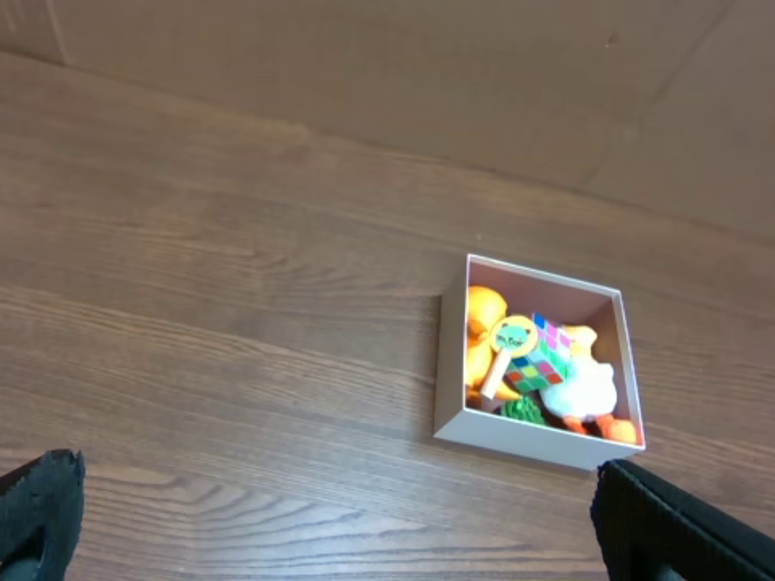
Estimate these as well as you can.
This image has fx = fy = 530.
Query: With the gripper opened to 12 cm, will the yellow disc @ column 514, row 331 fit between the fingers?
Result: yes
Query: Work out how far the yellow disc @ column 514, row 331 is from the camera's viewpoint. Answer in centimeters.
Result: Looks like 57 cm.
